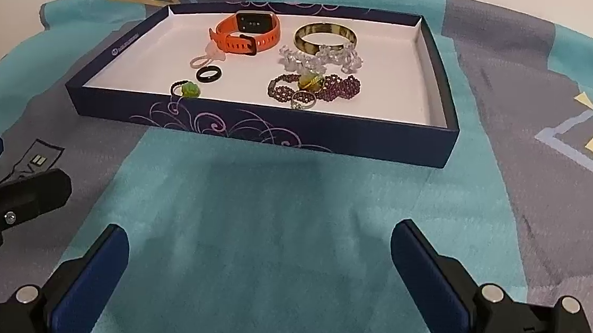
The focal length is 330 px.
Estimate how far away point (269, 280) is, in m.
0.142
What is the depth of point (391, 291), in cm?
12.9
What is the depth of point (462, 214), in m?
0.154
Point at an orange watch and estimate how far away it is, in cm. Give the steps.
Location: (263, 24)
Opposite edges: (209, 32), (280, 34)
Apparent size = √((280 − 209)² + (34 − 32)²) = 71 px
True size ≈ 7.1 cm
Depth = focal length × true size / apparent size = 330 × 7.1 / 71 = 33.0 cm
